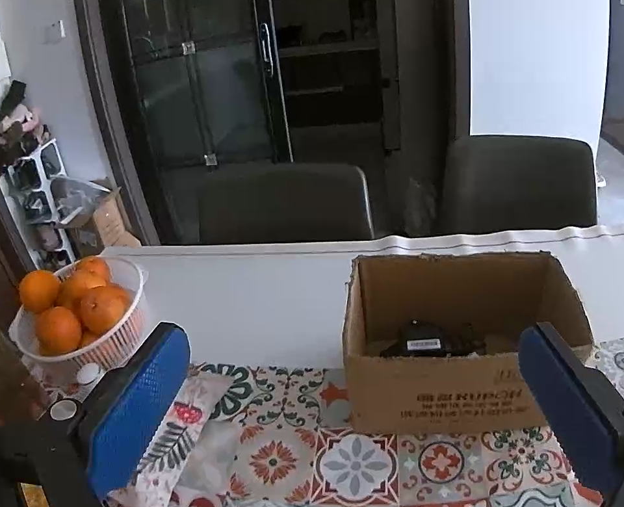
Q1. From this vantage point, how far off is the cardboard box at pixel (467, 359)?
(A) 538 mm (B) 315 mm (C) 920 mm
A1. B

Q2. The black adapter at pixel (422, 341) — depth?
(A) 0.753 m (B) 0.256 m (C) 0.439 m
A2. C

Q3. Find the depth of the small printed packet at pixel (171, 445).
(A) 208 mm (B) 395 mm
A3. B

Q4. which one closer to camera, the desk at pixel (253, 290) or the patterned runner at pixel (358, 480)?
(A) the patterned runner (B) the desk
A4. A

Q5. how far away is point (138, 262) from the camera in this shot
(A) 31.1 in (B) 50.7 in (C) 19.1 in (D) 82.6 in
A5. A

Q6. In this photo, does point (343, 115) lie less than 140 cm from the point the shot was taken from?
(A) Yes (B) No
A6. B

